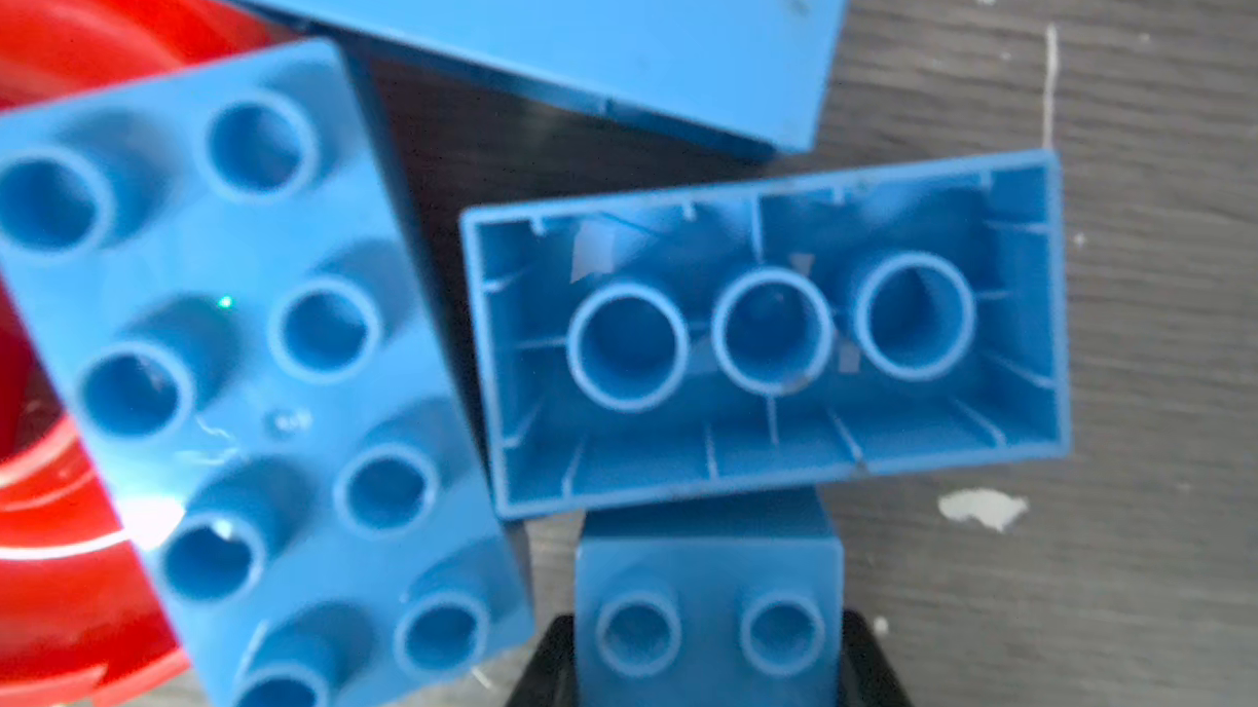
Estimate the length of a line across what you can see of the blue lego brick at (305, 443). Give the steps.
Real span: about 6.0 cm
Opposite edges: (138, 82), (418, 686)
Apparent span = sqrt((418 - 138)^2 + (686 - 82)^2) = 666 px
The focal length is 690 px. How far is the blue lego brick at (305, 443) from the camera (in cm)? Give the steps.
Distance from the camera = focal length * real span / apparent span = 690 * 6.0 / 666 = 6.2 cm
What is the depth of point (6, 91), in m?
0.08
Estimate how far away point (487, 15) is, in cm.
6.6
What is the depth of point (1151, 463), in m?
0.10
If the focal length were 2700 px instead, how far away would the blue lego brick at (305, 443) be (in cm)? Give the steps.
Distance from the camera = focal length * real span / apparent span = 2700 * 6.0 / 666 = 24.3 cm
